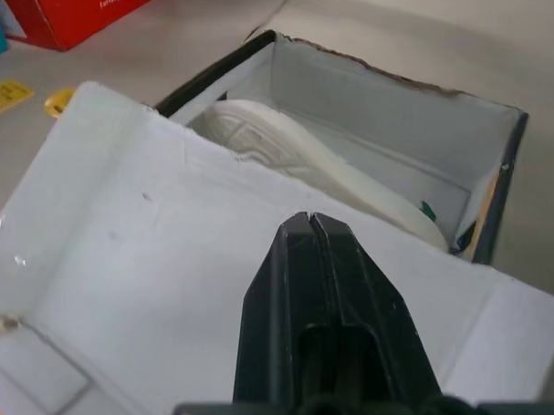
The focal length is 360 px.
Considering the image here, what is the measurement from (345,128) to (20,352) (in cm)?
22.4

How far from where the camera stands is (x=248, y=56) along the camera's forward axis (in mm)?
225

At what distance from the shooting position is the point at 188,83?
0.194 m

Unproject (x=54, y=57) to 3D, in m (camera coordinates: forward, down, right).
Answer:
(0.342, -0.144, -0.213)

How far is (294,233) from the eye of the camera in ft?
0.261

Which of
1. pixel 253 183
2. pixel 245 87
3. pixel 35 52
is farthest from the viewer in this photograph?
pixel 35 52

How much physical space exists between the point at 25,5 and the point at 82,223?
278 mm

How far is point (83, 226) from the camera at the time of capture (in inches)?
6.83

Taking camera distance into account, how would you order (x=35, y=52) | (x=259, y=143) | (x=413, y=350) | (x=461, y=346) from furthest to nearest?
(x=35, y=52), (x=259, y=143), (x=461, y=346), (x=413, y=350)

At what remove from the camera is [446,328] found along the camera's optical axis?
0.113 meters

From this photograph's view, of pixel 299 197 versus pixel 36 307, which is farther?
pixel 36 307

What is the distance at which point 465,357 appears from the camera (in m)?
0.109

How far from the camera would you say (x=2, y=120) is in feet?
0.899

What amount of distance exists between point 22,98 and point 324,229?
321mm

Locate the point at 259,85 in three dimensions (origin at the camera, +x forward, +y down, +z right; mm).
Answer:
(250, -85, -12)

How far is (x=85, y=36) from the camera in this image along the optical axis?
1.203ft

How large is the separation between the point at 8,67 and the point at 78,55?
60 millimetres

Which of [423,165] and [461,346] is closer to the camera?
[461,346]

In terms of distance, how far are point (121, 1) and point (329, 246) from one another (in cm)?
43.9

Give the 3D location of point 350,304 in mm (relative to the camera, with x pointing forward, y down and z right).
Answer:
(62, 17, 13)

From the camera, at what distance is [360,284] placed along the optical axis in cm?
6.7

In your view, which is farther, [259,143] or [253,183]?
[259,143]
